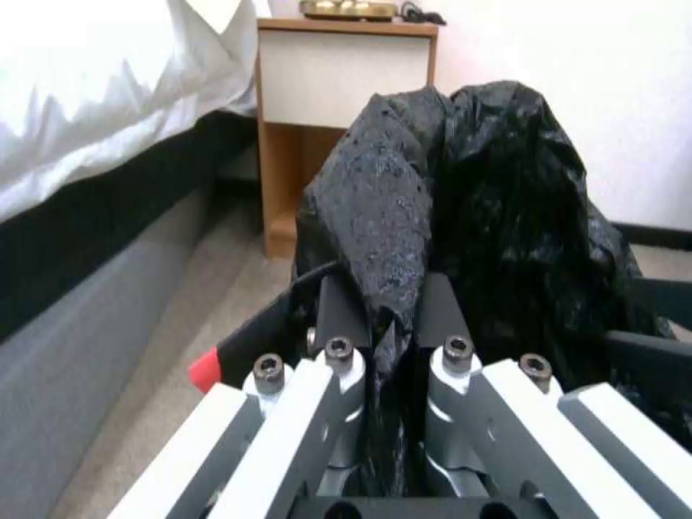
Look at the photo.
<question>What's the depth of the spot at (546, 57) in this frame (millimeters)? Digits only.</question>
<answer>957</answer>
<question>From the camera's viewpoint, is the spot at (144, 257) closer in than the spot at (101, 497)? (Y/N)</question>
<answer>N.</answer>
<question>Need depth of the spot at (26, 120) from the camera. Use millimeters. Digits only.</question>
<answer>341</answer>
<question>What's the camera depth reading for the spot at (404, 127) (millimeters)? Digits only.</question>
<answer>140</answer>
